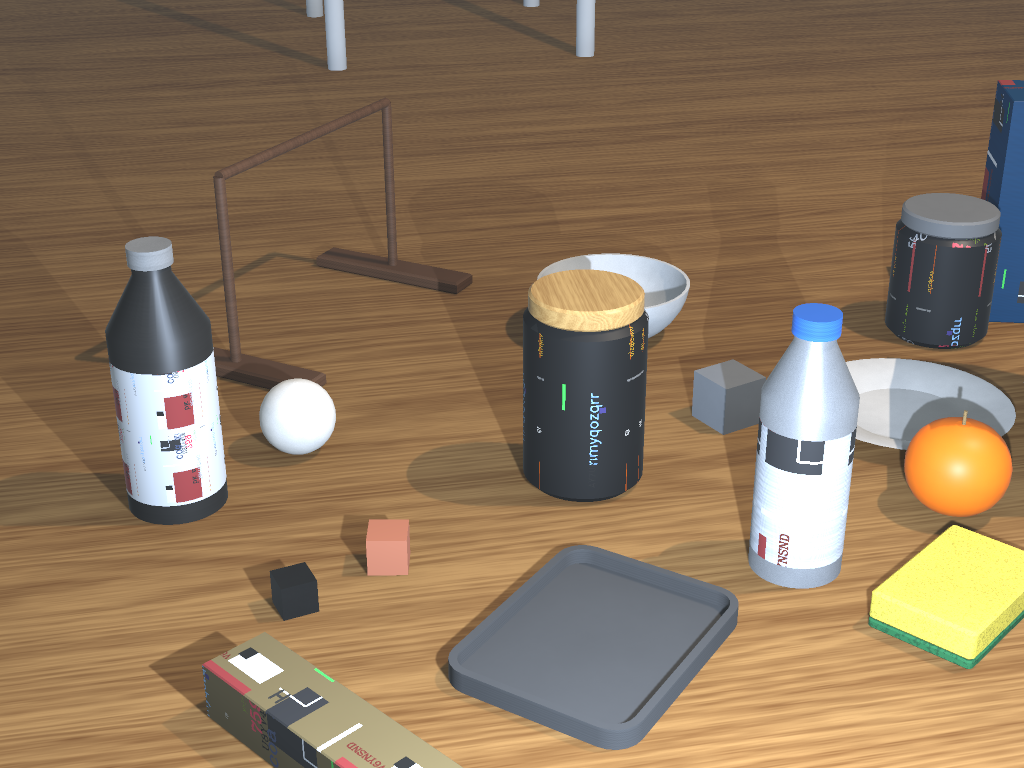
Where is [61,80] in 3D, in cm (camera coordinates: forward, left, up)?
(212.7, 65.2, 44.0)

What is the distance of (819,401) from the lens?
89.1cm

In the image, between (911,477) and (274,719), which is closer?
(274,719)

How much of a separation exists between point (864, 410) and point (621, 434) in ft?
0.811

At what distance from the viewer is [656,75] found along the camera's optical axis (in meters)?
2.140

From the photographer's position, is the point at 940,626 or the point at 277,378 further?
the point at 277,378

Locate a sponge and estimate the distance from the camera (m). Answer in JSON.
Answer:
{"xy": [953, 597], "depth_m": 0.890}

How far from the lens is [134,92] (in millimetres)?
2065

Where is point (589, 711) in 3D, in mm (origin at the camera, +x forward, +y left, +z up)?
(830, -44, -185)

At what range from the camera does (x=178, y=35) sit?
238.7cm

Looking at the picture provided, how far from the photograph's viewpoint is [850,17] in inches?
97.99

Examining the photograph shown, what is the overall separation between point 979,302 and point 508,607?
1.885 feet

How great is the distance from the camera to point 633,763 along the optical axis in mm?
795

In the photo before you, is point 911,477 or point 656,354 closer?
point 911,477

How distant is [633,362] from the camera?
100.5 cm

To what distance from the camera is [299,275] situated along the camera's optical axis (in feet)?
4.719

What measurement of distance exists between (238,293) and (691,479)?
53.1 cm

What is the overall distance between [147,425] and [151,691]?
0.669 ft
